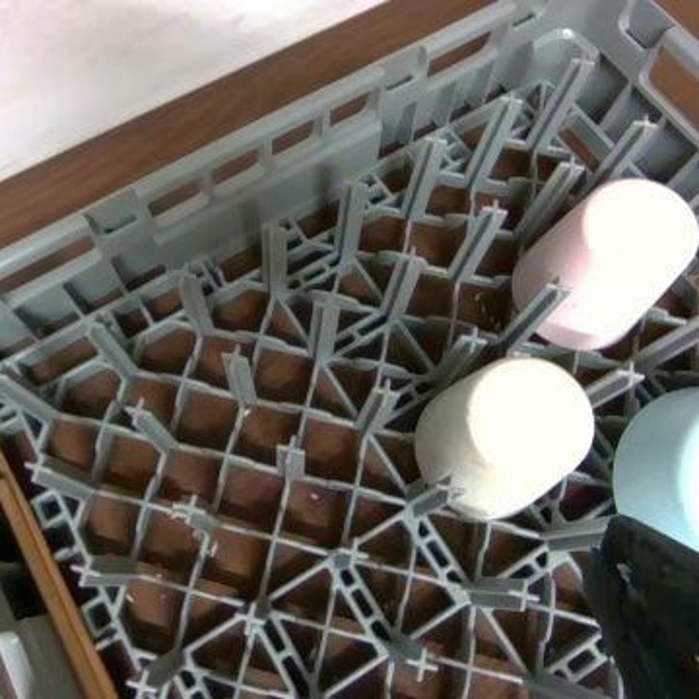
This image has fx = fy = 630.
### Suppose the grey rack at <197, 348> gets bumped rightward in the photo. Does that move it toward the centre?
yes

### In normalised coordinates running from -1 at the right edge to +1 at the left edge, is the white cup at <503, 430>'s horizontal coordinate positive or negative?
negative

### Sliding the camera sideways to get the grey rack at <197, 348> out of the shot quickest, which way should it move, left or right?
right

